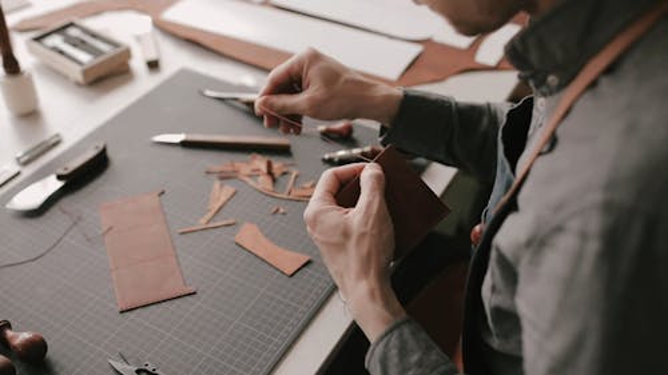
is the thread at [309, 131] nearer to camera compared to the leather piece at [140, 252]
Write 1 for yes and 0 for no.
0
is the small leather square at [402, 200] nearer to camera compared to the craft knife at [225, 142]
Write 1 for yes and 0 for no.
1
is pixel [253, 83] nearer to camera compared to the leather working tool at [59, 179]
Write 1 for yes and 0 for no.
0
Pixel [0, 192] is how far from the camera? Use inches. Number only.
44.6
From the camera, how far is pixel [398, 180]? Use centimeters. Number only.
101.9
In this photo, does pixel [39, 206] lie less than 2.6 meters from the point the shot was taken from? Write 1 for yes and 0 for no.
1
